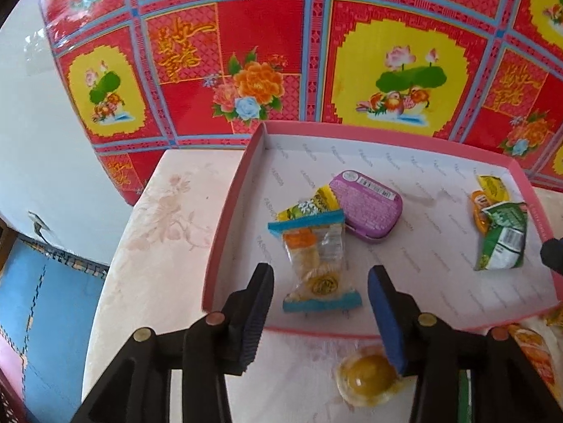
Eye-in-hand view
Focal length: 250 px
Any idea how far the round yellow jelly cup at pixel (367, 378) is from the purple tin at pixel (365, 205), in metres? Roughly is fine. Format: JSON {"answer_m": 0.12}
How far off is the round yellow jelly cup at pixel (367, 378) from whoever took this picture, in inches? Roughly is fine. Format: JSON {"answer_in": 4}
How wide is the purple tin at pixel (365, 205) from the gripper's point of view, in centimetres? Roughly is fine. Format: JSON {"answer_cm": 5}
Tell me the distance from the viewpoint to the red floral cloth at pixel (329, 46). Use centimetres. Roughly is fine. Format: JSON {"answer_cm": 16}
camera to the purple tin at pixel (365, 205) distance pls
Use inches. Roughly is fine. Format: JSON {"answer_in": 7}
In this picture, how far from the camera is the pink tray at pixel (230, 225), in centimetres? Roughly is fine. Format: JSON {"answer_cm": 16}
